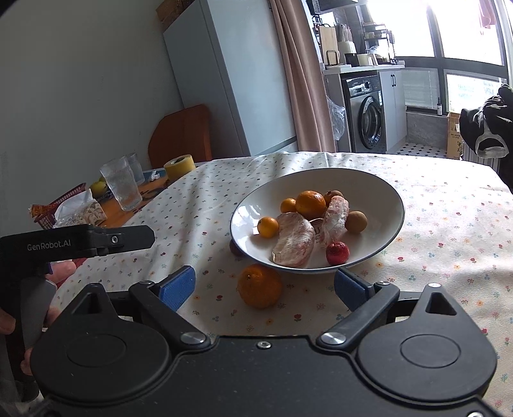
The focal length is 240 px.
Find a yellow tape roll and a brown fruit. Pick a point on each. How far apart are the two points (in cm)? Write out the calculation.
Yellow tape roll: pixel (180, 165), depth ≈ 56.8 cm
Brown fruit: pixel (357, 220), depth ≈ 25.2 cm
Difference across the image ≈ 33.5 cm
Depth difference = 56.8 - 25.2 = 31.6 cm
Distance = sqrt(difference across the image^2 + depth difference^2) = sqrt(33.5^2 + 31.6^2) = 46.1 cm
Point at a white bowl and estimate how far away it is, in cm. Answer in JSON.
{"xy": [369, 194], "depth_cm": 29.0}
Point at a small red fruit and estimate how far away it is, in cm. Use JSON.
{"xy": [337, 251], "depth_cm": 22.1}
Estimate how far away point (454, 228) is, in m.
0.22
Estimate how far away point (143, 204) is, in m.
0.52
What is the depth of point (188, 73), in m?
1.08
